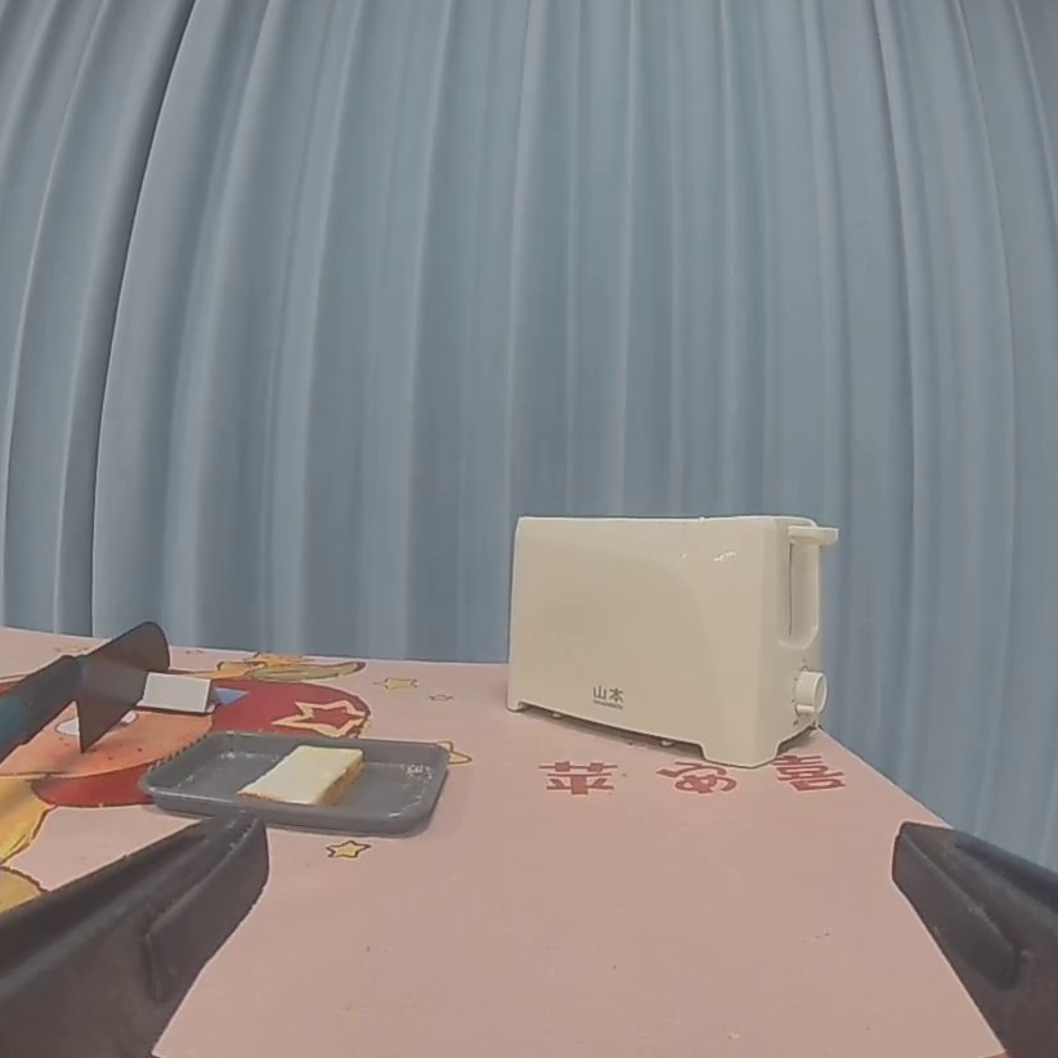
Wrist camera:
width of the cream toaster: 15.0 cm
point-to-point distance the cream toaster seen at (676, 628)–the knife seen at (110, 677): 38.6 cm
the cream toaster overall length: 23.8 cm
